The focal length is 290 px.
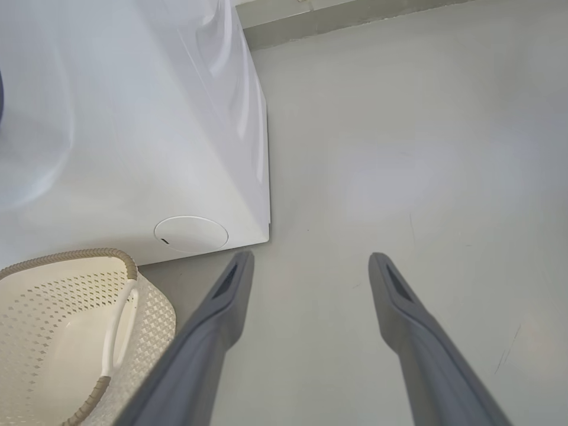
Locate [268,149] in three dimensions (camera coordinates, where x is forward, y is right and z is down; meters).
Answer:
(0.654, -0.033, -0.142)

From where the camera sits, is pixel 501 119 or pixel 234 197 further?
pixel 501 119

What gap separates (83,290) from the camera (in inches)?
19.22

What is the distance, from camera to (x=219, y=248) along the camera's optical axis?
504 mm

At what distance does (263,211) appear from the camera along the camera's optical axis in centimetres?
46.9

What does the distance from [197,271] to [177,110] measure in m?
0.314

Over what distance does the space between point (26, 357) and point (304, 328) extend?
1.459ft

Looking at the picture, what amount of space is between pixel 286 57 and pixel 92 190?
0.715 metres

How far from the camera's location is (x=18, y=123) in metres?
0.304

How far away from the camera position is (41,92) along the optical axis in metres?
0.278

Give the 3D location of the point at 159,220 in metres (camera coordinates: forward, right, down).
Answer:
(0.427, -0.178, 0.012)

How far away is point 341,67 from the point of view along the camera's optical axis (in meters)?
0.772

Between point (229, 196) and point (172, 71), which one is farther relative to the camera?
point (229, 196)

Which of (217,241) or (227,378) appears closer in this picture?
(227,378)

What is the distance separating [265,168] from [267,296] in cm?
23.8

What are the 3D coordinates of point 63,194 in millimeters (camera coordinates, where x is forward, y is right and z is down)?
(366, -272, -23)

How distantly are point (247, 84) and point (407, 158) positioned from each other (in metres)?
0.331

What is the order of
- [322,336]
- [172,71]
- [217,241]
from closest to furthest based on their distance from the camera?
[172,71] < [322,336] < [217,241]

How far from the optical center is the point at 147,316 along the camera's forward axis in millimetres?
380

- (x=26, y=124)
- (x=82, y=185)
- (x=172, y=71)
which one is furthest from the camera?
(x=82, y=185)

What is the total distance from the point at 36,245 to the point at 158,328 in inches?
9.47

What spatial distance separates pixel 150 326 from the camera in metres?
0.385

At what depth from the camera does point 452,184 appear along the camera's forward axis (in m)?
0.487
